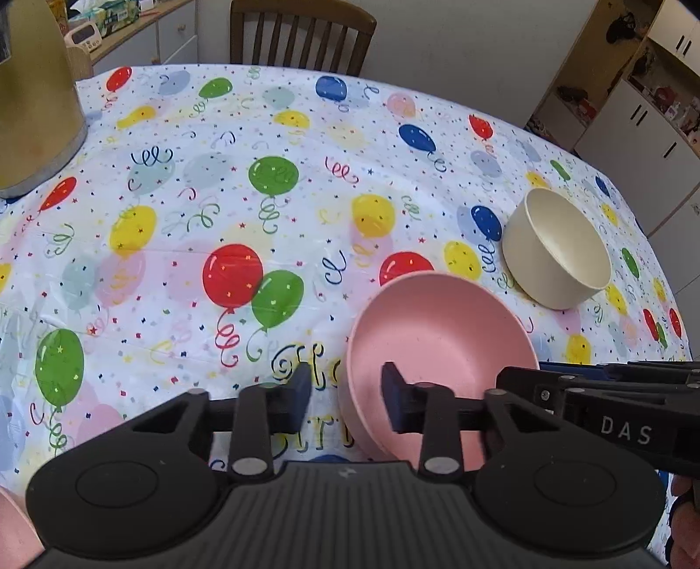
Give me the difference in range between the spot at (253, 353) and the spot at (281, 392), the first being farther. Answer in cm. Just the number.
8.7
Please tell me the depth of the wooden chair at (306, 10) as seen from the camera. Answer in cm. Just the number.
69.3
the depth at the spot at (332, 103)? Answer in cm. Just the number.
34.1
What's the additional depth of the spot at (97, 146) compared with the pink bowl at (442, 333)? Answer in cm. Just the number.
4.4
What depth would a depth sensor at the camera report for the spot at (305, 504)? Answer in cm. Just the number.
4.9
